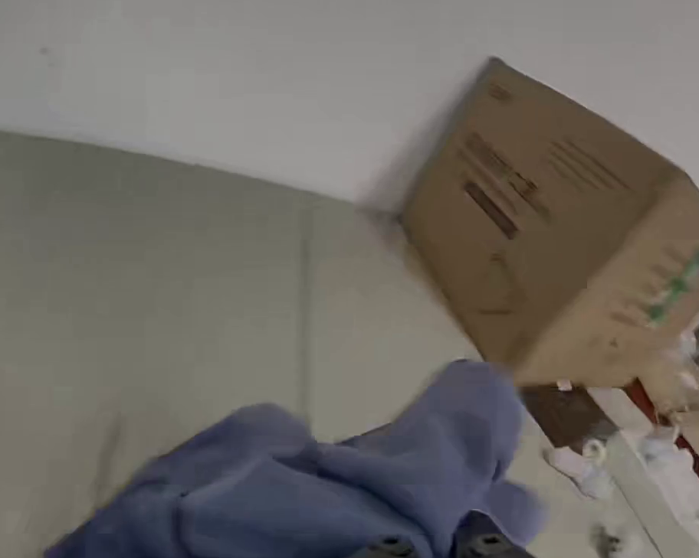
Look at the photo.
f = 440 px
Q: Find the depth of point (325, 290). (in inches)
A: 29.1 inches
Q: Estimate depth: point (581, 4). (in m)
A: 0.862 meters
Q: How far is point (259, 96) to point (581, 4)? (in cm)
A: 80.5 centimeters
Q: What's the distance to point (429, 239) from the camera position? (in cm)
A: 97.5 centimeters
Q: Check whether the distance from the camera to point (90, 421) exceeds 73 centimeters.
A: no
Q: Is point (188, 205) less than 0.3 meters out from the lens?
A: no
